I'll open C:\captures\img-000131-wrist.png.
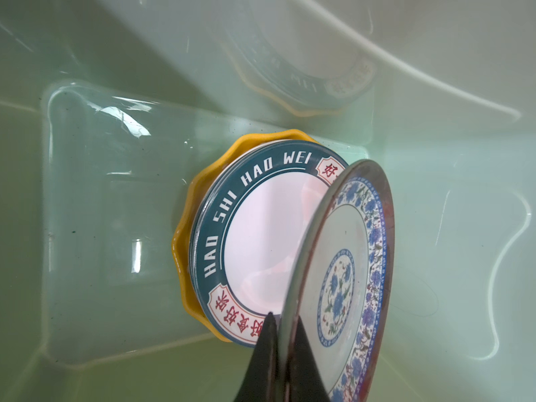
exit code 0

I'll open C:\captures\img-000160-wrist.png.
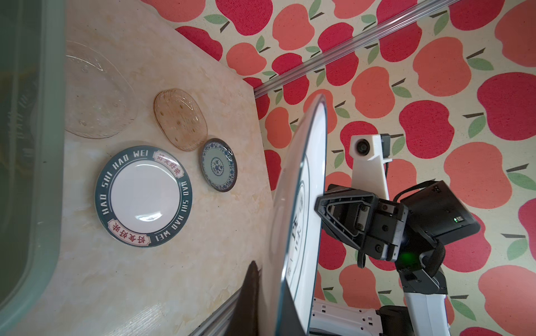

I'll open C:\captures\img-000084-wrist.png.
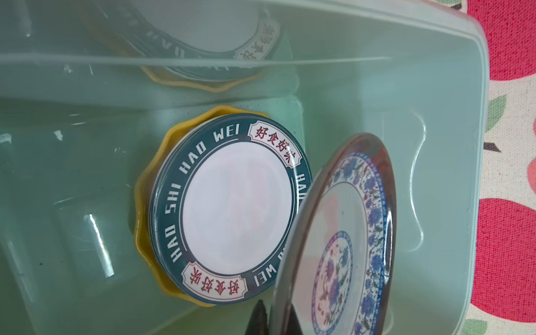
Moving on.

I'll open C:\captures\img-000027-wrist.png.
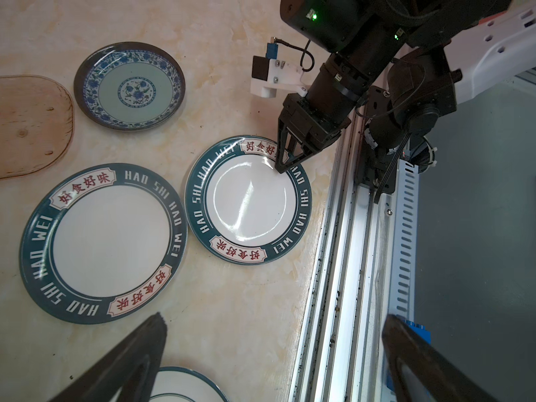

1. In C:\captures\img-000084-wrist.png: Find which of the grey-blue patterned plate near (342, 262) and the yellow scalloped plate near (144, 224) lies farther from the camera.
the yellow scalloped plate
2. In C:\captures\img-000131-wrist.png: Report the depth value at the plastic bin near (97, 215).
17.6 cm
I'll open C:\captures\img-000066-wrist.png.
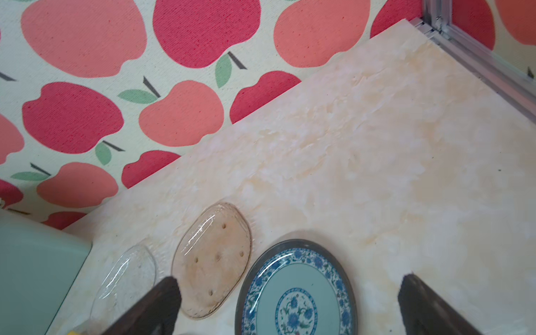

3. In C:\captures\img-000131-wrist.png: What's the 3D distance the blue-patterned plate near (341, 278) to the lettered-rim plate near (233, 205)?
9.2 cm
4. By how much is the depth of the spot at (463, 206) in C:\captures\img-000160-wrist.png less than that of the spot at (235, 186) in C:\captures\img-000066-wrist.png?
21.5 cm
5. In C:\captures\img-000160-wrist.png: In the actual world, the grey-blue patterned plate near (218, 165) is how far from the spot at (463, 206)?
51.1 cm
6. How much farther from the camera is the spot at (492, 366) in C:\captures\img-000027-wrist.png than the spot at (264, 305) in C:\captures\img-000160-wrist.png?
25.9 cm
